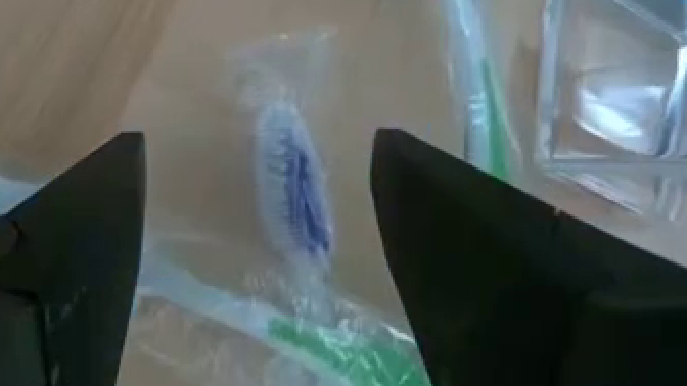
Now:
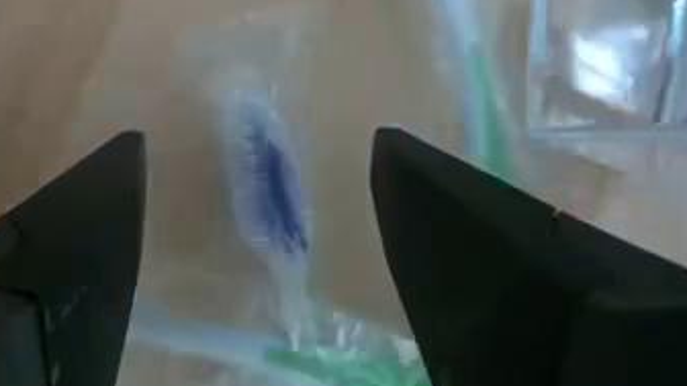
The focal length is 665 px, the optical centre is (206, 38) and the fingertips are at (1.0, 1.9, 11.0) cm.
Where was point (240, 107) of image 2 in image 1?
[271, 115]
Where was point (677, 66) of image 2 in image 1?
[681, 108]
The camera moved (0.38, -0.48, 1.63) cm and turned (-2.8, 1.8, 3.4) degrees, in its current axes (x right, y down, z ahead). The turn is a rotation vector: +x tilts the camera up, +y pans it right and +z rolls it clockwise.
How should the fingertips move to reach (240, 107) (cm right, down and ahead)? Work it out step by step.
Match in image 1: (271, 115)
Lens distortion: small
With the camera's turn undone = (271, 115) rotated by (2.8, -1.8, -3.4) degrees = (253, 79)
Shift in y = 79 - 107 = -28 px
Pixels from centre = 79 - 38 = 41 px
Depth = (focal length × move down - pixels from centre × move ahead) / shift = (665 × (-0.48) - 41 × 1.63) / (-28) = (-319.2 - 66.83) / (-28) = -386.03 / (-28) = 13.8 cm
Right of the camera = (x - centre x) × depth / focal length = (240 - 206) × 13.8 / 665 = 0.7 cm
Down from the camera = (y - centre y) × depth / focal length = (107 - 38) × 13.8 / 665 = 1.4 cm
From the fingertips = (right, down, depth) - fingertips = (0.7, 1.4, 13.8) - (1.0, 1.9, 11.0) = (-0.3, -0.5, 2.8) cm
Between the fingers? no
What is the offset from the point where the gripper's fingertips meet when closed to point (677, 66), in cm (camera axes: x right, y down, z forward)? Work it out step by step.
Match in image 1: (681, 108)
Lens distortion: small
With the camera's turn undone = (681, 108) rotated by (2.8, -1.8, -3.4) degrees = (651, 47)
Shift in x = 651 - 677 = -26 px
Pixels from centre = 651 - 206 = 445 px
Depth = (focal length × move right - pixels from centre × move ahead) / shift = (665 × 0.38 - 445 × 1.63) / (-26) = (252.7 - 725.35) / (-26) = -472.65 / (-26) = 18.2 cm
Right of the camera ≈ 13.1 cm
Down from the camera ≈ 0.8 cm
From the fingertips = (right, down, depth) - fingertips = (13.1, 0.8, 18.2) - (1.0, 1.9, 11.0) = (12.1, -1.1, 7.2) cm
Between the fingers? no
